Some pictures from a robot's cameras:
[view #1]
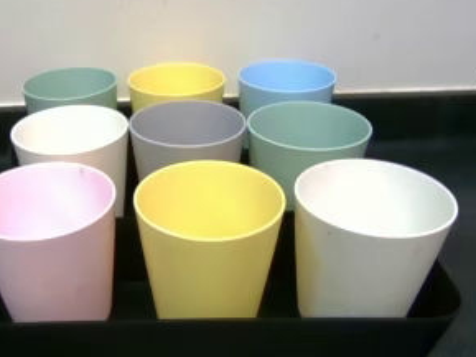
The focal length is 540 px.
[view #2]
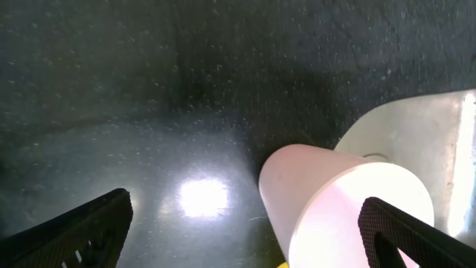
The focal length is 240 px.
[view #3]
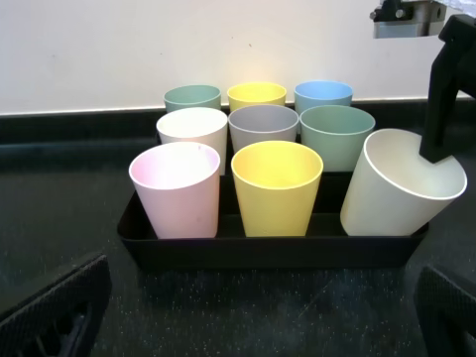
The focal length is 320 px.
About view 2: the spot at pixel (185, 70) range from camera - 15.7cm
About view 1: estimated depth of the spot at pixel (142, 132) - 39.8cm
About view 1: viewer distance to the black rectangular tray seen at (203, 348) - 27.1cm
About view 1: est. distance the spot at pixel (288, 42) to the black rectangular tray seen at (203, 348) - 31.9cm
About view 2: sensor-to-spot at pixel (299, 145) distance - 17.9cm
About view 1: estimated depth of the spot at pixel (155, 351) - 26.8cm
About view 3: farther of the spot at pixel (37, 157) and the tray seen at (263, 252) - the spot at pixel (37, 157)
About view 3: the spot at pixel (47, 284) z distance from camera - 7.6cm
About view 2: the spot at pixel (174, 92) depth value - 15.9cm
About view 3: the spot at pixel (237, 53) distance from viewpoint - 47.6cm
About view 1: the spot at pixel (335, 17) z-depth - 48.5cm
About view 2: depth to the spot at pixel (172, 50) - 15.3cm
